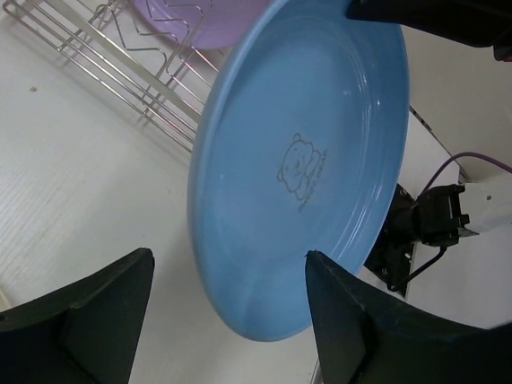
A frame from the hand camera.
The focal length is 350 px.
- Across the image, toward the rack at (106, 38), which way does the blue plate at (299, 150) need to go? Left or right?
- Left.
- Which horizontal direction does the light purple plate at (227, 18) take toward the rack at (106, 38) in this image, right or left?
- Left.
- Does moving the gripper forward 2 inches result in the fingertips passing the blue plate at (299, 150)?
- No.
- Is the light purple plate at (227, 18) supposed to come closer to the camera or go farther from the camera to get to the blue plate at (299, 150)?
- Closer.
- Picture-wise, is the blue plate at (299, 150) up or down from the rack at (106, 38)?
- Down.
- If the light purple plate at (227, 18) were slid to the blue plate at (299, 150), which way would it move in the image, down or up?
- Down.
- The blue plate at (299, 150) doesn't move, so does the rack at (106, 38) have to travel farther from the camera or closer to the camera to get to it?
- Closer.
